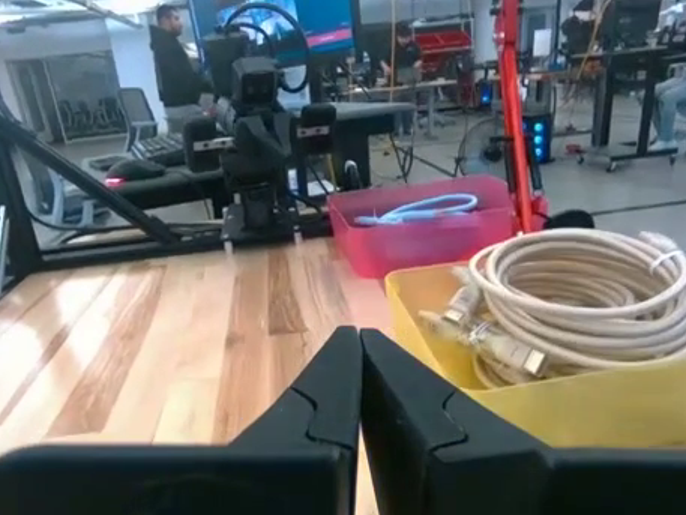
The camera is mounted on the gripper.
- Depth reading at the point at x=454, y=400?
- 7.1 centimeters.
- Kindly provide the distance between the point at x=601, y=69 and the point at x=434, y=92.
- My estimate is 150.4 centimeters.
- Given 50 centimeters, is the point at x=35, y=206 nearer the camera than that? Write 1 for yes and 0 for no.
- 0
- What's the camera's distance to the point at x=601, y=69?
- The camera is 436.5 centimeters from the point at x=601, y=69.
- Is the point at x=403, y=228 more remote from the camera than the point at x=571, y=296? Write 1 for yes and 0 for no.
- 1
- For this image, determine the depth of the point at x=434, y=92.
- That's 512.1 centimeters.
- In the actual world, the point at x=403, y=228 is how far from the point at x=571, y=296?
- Somewhere around 21.0 centimeters.
